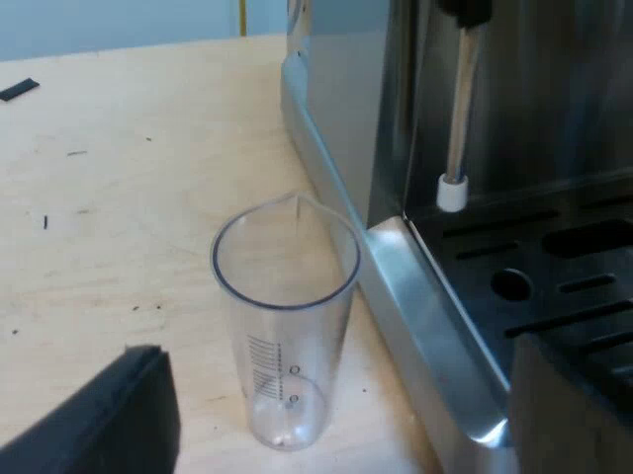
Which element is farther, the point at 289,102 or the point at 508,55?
the point at 289,102

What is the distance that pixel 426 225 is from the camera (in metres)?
0.304

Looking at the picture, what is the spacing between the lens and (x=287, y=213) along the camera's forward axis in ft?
0.772

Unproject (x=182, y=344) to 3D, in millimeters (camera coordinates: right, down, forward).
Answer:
(-75, 49, 317)

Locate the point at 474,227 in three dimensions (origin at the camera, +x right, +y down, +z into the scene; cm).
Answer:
(7.6, -1.2, 30.5)

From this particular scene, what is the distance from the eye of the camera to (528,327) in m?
0.264

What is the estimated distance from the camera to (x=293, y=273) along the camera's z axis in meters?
0.233

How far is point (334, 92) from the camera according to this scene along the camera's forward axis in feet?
1.051

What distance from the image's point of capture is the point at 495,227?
0.305 metres

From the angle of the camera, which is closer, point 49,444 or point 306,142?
point 49,444

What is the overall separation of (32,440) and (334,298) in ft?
0.405

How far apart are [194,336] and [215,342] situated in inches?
0.47

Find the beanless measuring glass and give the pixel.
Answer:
[282, 296]

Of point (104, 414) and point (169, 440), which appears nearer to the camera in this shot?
point (104, 414)

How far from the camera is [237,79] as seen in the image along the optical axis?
49.8cm

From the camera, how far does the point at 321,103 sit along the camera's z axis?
348 millimetres

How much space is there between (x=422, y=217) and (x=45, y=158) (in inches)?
10.69

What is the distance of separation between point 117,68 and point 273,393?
0.371m
